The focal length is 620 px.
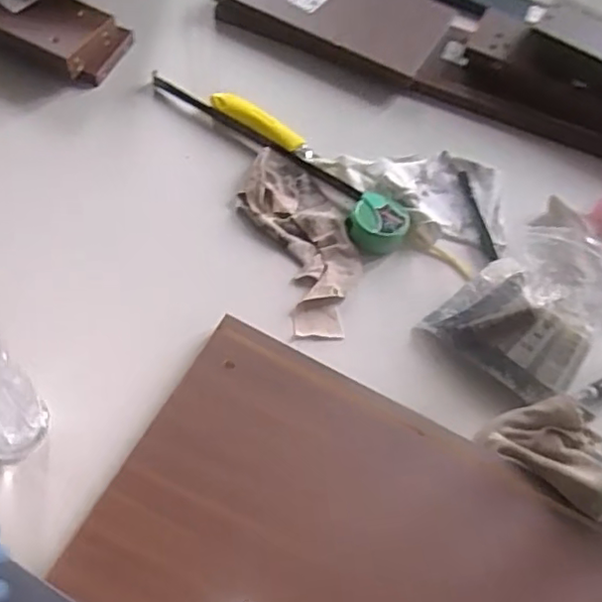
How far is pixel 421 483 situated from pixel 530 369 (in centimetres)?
16.9

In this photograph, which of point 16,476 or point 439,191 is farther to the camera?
point 439,191

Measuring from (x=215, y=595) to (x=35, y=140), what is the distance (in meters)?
0.590

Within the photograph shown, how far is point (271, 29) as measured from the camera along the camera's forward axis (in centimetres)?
92.7

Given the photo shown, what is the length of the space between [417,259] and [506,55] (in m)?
0.359

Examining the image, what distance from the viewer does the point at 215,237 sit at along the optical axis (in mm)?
735

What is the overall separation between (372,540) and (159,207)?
45.0 centimetres

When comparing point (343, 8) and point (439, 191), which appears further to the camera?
point (343, 8)

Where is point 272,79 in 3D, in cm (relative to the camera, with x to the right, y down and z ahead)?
(-4.4, -31.3, 91.5)

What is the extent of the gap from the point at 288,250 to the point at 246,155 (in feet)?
0.472

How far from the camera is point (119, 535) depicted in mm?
516

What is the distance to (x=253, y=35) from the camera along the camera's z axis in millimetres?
922

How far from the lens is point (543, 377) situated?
638 mm

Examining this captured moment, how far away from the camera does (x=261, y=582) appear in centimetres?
52.4

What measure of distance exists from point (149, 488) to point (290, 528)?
133mm

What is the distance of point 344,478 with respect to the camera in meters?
0.573

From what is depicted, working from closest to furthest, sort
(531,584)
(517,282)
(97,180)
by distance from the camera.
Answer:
(531,584), (517,282), (97,180)

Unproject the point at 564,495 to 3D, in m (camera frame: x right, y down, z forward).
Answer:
(0.245, 0.183, 0.581)

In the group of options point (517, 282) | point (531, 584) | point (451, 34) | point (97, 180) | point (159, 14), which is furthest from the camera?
point (451, 34)

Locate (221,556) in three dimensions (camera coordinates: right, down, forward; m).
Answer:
(-0.071, 0.228, 0.530)

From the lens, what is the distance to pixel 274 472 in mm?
569

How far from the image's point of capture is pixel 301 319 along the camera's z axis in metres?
0.668
